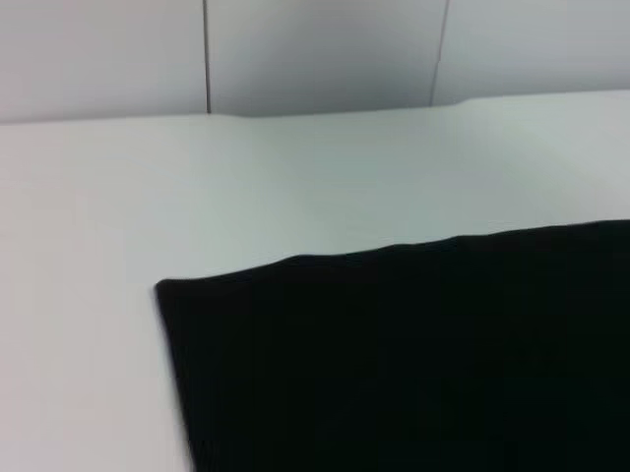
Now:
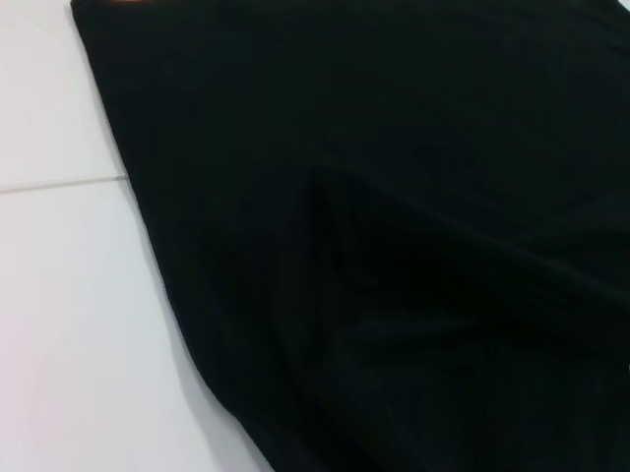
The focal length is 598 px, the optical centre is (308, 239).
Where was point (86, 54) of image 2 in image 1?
[164, 340]
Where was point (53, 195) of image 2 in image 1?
out of view
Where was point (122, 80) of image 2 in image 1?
[194, 370]
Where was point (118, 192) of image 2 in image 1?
out of view
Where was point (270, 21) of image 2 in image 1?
[334, 282]
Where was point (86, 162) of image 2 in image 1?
out of view
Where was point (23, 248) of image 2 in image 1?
out of view
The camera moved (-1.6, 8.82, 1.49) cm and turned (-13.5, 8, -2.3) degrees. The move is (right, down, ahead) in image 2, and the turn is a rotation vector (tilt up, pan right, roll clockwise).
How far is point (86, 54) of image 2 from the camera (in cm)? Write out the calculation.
Same point in image 1: (164, 340)
Lens distortion: small
Corrected for the turn = (164, 340) rotated by (13.5, -8, 2.3) degrees = (73, 191)
Parallax in y = 191 - 54 = 137 px
Pixels from centre = 191 - 239 = -48 px
Depth = (focal length * move down - pixels from centre * move ahead) / parallax = (598 * 8.82 - (-48) * 1.49) / 137 = (5274.36 - (-71.52)) / 137 = 5345.88 / 137 = 39.0 cm
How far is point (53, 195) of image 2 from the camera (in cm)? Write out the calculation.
Same point in image 1: out of view, so can't triangulate
Depth by eye ~ 30.3 cm
